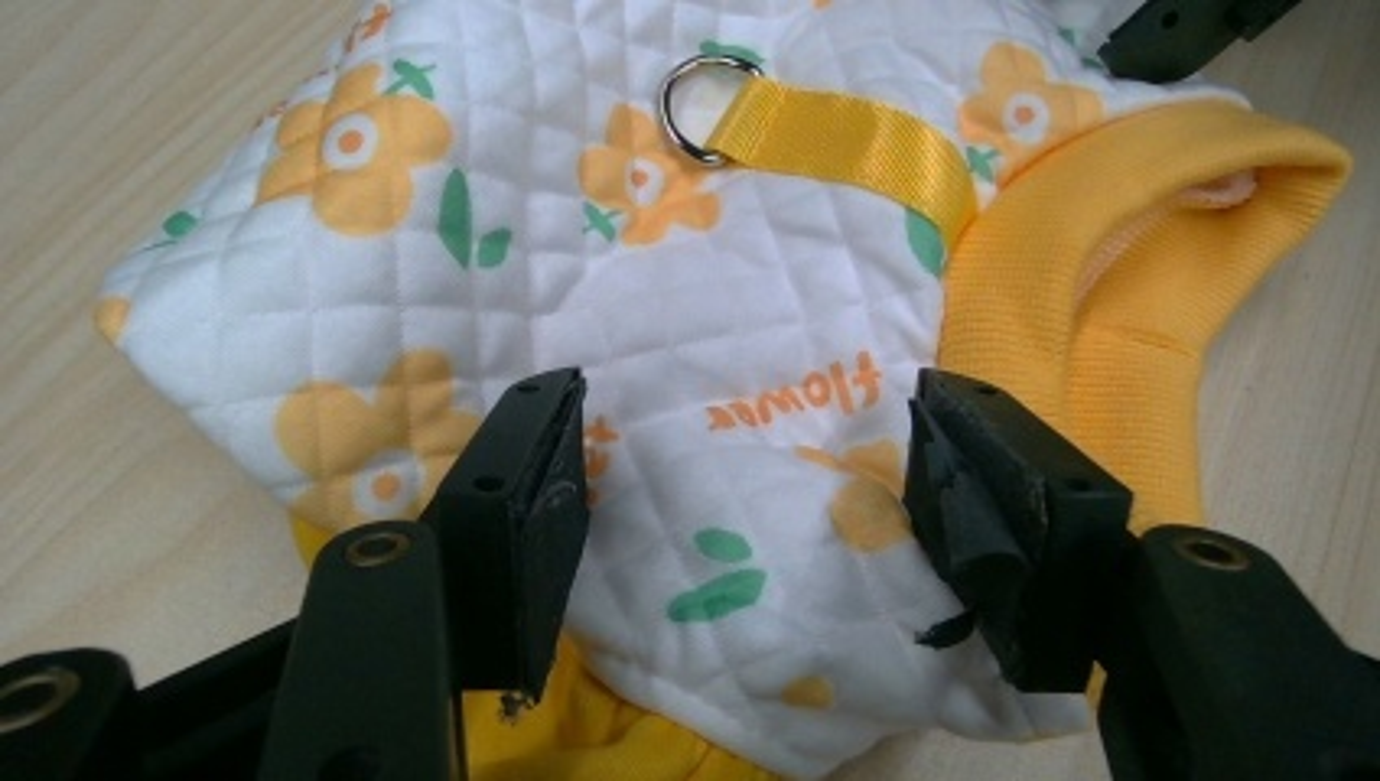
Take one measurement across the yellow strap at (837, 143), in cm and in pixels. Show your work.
Physical span ~ 4.3 cm
Opposite edges: (733, 102), (975, 198)
Span in the image = sqrt((975 - 733)**2 + (198 - 102)**2) = 260 px
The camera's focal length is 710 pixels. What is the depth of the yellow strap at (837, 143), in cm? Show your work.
Depth = focal length * physical span / span in the image = 710 * 4.3 / 260 = 11.7 cm
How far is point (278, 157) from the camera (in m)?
0.099
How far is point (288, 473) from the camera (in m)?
0.090
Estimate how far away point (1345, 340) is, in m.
0.149
